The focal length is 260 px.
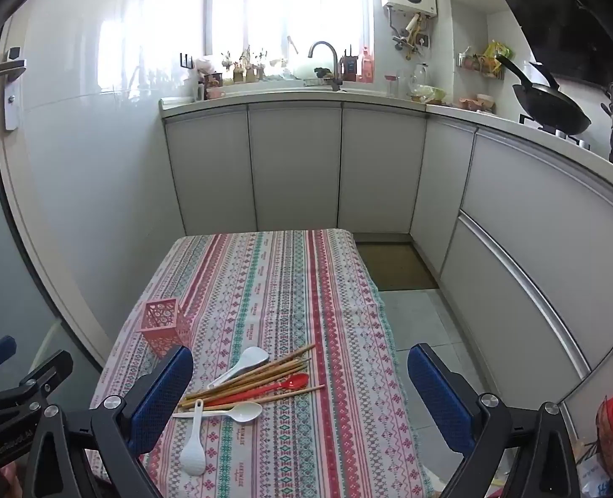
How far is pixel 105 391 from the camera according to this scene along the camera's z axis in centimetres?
33.9

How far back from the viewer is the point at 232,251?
0.766 meters

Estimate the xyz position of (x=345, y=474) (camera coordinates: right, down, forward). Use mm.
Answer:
(61, 326, 269)

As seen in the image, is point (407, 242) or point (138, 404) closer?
point (138, 404)

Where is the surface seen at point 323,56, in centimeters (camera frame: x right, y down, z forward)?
(9.9, -110.0, 117.4)

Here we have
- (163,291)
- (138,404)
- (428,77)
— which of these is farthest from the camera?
(428,77)

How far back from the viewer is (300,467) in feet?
0.925

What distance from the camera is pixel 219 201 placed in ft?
4.009

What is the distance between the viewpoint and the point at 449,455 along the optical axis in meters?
0.480

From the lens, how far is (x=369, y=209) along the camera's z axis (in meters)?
1.275

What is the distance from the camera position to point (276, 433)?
0.330 m

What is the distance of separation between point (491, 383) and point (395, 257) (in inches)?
32.46

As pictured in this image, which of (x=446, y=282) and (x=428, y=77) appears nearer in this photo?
(x=446, y=282)

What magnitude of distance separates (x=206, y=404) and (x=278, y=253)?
18.71 inches

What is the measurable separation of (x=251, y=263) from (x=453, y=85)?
1.458m

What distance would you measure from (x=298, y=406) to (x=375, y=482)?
0.605 ft

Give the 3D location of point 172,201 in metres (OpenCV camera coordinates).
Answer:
(-0.651, -0.246, 1.132)

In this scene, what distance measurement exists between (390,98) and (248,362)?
1125mm

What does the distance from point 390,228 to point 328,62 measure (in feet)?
3.358

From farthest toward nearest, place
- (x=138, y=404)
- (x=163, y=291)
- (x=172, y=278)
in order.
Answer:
(x=172, y=278) > (x=163, y=291) > (x=138, y=404)

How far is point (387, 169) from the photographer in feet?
3.810

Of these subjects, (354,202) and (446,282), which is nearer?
(446,282)

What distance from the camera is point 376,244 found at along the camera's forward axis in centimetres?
140.7
